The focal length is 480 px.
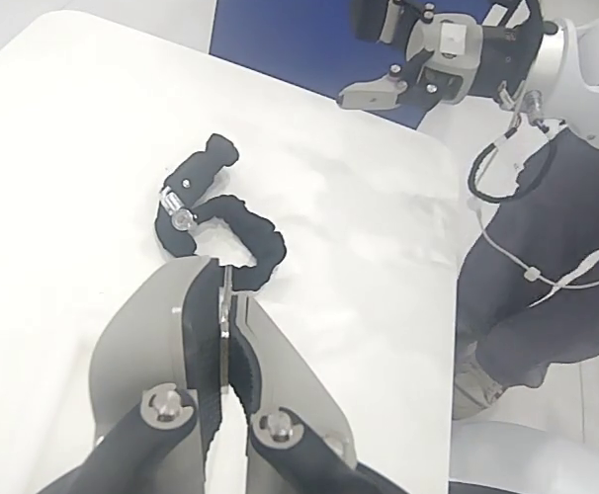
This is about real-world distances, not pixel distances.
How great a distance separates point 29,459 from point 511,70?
1.591ft

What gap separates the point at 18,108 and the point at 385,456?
52.5cm

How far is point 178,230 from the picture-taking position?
0.435 meters

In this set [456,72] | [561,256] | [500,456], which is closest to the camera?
[456,72]

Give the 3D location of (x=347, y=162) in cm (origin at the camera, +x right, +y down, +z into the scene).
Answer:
(5.7, -10.2, 60.8)

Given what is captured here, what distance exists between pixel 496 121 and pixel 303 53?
4.974 ft

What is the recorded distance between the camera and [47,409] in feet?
1.079

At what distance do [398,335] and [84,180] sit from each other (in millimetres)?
355

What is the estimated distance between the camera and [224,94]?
2.040 feet

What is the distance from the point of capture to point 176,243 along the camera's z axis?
0.439m

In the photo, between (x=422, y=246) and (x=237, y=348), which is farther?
(x=422, y=246)

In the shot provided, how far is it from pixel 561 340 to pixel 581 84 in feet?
2.261

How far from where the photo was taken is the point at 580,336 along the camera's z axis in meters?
0.918

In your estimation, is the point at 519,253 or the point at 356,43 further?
the point at 519,253

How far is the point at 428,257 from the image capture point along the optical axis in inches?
21.71

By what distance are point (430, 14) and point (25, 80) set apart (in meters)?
0.443

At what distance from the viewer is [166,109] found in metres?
0.575

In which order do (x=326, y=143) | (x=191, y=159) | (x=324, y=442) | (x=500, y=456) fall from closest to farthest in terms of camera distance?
1. (x=324, y=442)
2. (x=191, y=159)
3. (x=326, y=143)
4. (x=500, y=456)

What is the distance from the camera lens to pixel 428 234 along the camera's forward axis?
1.882 ft

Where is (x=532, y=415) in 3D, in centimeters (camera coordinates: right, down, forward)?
(60.9, 44.2, 127.8)

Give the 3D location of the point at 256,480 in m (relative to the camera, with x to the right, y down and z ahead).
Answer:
(-0.008, 0.044, 0.085)

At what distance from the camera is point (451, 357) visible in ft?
1.563
